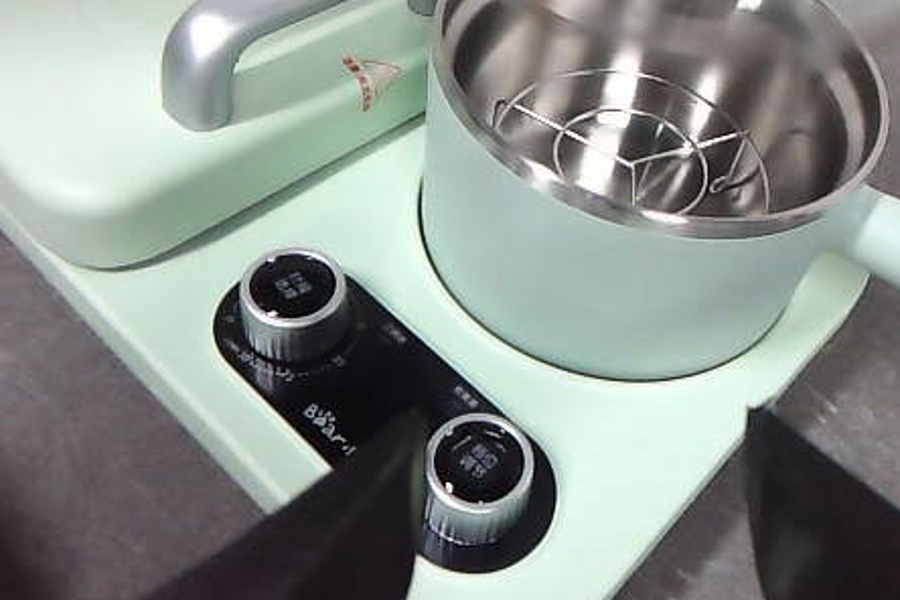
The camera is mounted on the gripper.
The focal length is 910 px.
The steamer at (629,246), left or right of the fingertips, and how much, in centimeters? Looks like 1.3 cm to the right.
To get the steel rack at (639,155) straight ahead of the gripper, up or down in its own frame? For pointing at the steel rack at (639,155), the required vertical shift in the end effector's frame is down.
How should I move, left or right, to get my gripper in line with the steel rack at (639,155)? From what I can see, right.
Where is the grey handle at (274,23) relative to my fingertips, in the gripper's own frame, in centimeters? It's 10.5 cm to the left, 2.3 cm up and 20.8 cm forward.
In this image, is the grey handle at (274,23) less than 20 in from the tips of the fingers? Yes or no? yes
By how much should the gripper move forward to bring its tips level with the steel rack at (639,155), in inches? Looks like 9.5 in.
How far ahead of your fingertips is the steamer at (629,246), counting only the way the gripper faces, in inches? About 5.7 in, forward only.
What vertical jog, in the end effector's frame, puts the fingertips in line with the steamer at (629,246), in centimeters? The TCP, moving up or down in the gripper's frame to center on the steamer at (629,246), needs to go 3.2 cm down.
